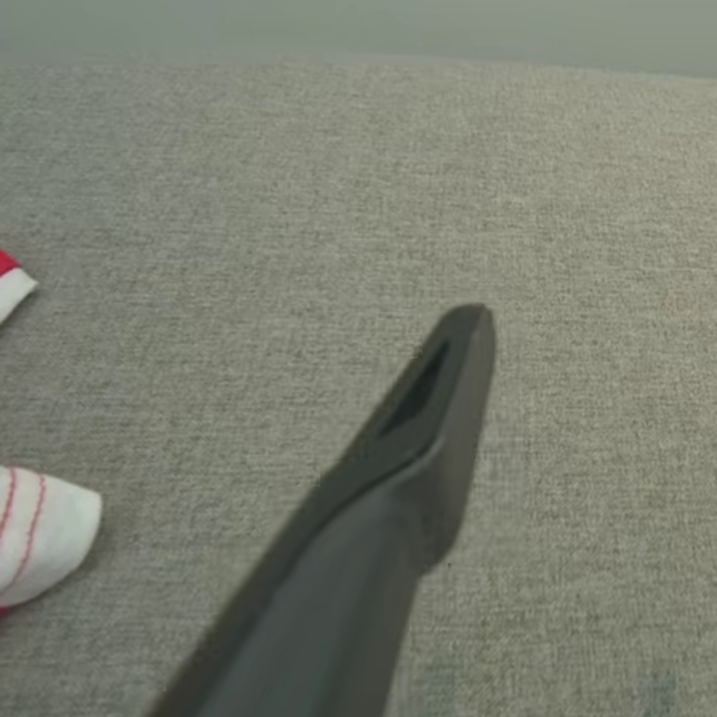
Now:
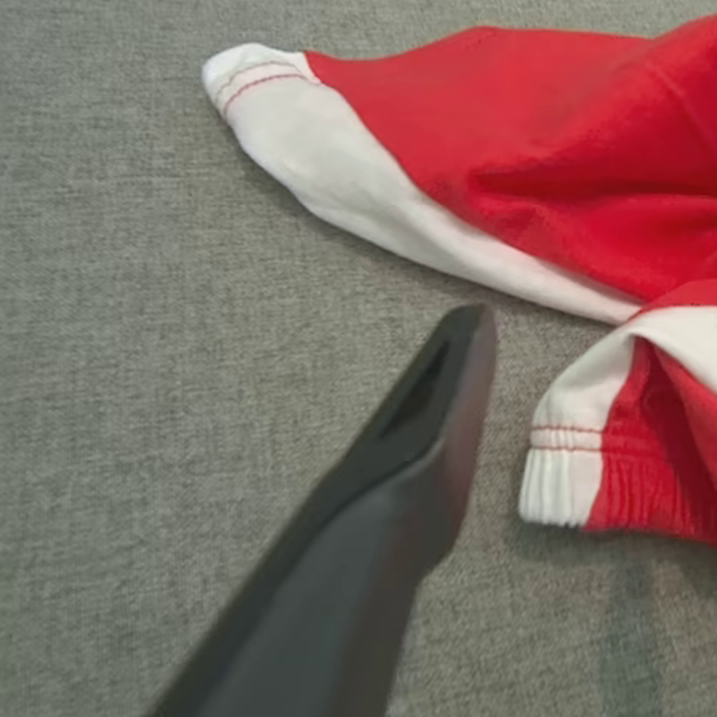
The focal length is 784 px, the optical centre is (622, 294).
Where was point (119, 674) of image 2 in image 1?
out of view
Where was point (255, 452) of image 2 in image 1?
out of view
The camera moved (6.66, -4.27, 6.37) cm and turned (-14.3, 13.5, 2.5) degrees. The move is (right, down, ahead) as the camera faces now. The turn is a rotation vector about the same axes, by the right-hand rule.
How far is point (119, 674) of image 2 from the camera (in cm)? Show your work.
Same point in image 1: out of view, so can't triangulate
Estimated depth: about 12.4 cm
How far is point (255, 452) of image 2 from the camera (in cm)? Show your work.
Same point in image 1: out of view, so can't triangulate
Estimated depth: about 14.9 cm
